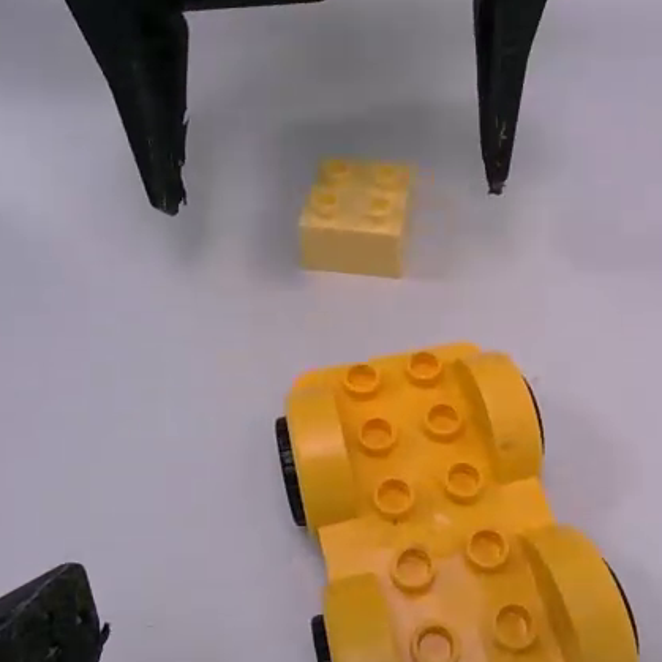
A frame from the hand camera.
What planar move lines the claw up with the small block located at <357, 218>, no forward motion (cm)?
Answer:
Just 1.3 centimeters left and 3.0 centimeters up.
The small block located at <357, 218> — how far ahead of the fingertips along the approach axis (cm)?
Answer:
Still 12.5 centimeters.
